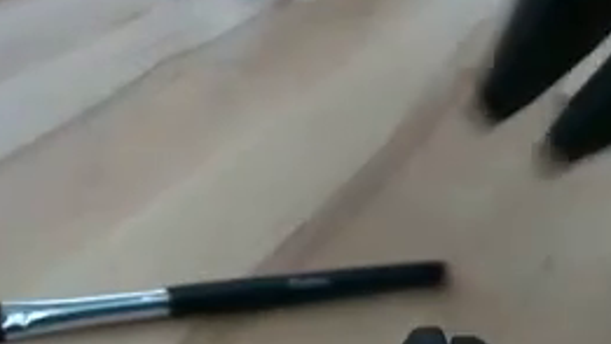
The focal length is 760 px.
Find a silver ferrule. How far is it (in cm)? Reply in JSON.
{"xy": [31, 317], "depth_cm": 19.3}
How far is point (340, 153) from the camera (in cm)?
28.2
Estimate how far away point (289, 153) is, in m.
0.28
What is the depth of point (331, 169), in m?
0.27
